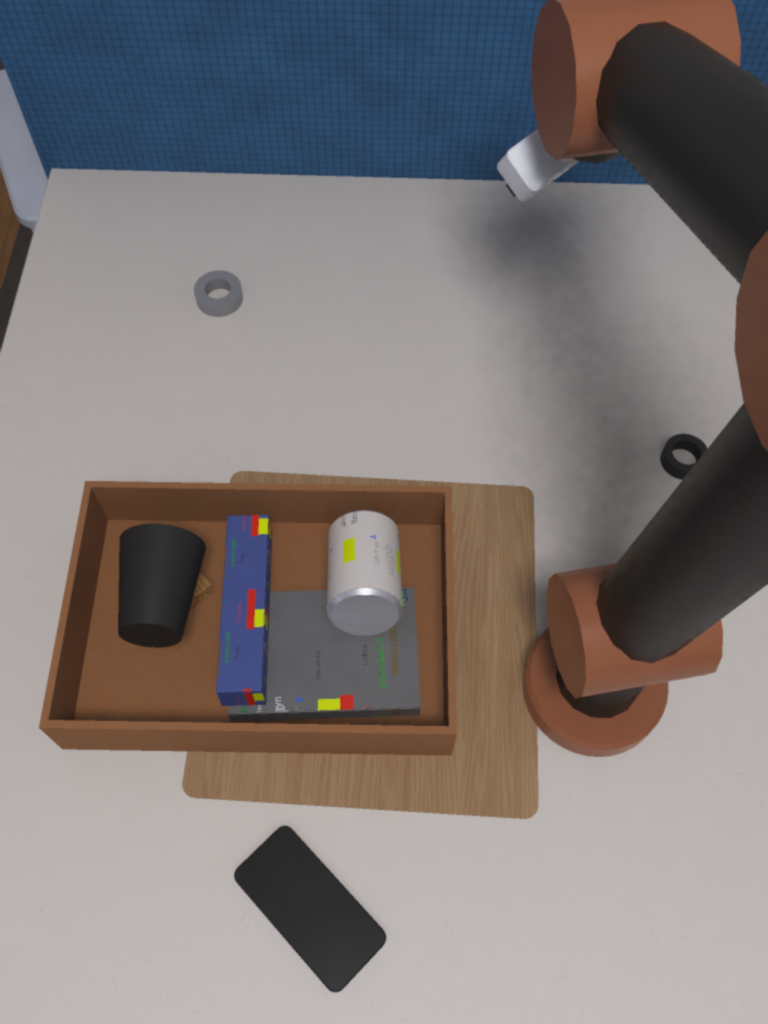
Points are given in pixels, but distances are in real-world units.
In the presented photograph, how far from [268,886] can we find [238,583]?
0.283m

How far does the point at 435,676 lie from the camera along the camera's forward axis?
979mm

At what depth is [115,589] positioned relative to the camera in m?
1.023

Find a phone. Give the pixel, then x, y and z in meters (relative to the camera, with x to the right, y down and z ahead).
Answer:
(310,908), at (-0.066, 0.357, 0.871)

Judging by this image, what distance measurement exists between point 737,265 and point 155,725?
0.639 meters

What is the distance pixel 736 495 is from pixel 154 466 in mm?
745

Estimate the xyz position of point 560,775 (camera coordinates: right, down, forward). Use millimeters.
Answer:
(171, 255, 937)

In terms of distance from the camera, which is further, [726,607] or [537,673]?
[537,673]

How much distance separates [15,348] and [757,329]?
0.985 m

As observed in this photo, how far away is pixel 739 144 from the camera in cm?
48.5

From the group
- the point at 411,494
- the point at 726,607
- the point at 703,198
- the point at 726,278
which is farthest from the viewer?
the point at 726,278

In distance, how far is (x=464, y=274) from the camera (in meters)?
1.242

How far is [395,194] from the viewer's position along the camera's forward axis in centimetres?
130.9

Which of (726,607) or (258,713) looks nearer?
(726,607)

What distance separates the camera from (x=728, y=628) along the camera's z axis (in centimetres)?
101.1

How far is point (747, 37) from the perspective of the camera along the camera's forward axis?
1124 mm

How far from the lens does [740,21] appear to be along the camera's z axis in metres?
1.107

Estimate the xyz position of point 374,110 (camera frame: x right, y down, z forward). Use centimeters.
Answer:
(-1.2, -51.0, 122.9)
